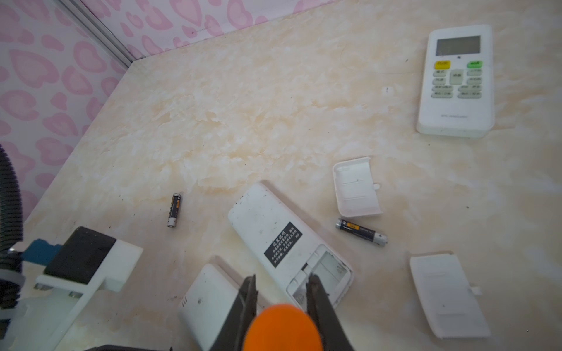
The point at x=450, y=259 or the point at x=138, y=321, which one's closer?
point at x=450, y=259

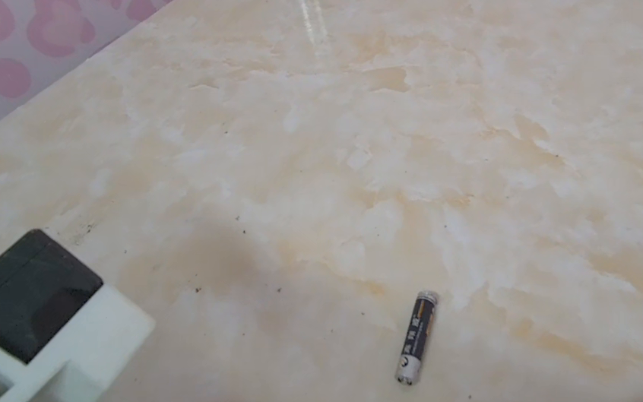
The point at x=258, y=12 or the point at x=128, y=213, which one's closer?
point at x=128, y=213

